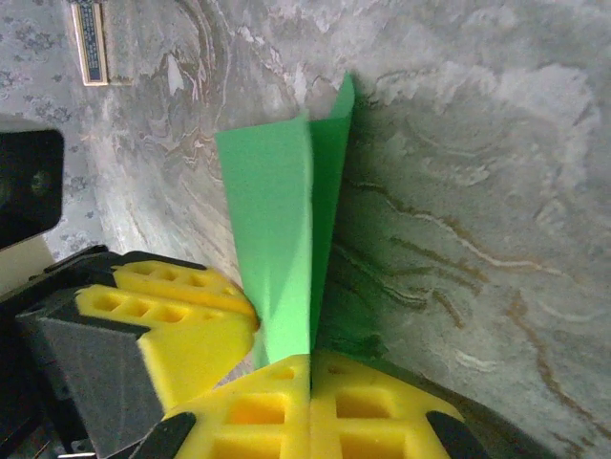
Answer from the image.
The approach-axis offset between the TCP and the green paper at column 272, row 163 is 1.5 inches.
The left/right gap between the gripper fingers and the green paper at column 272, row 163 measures 0.4 inches left.
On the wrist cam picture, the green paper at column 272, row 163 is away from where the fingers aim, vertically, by 1.7 inches up.
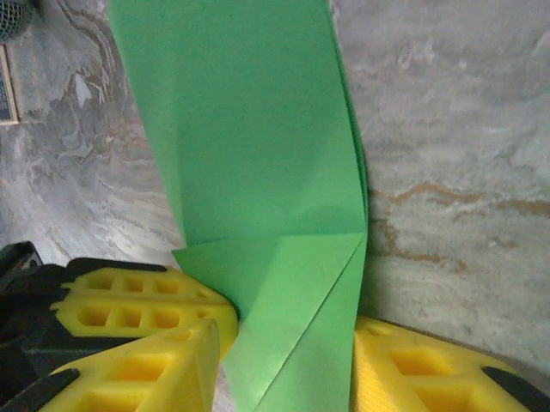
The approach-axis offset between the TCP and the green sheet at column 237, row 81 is 1.6 inches.
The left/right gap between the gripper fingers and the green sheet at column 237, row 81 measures 0.5 inches left.
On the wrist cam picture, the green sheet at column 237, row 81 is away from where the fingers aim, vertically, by 2.5 inches up.
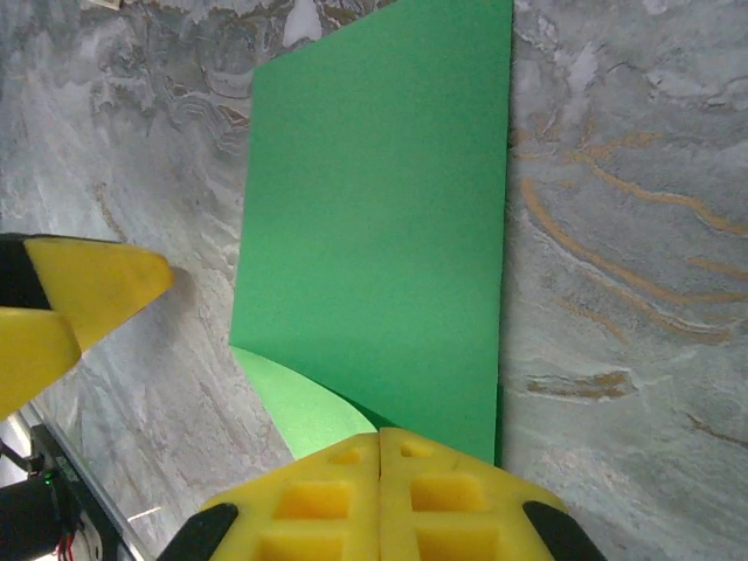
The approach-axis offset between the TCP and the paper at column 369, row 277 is 2.4 inches.
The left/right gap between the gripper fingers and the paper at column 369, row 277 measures 0.1 inches left.
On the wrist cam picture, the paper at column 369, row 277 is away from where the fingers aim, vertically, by 0.5 inches up.
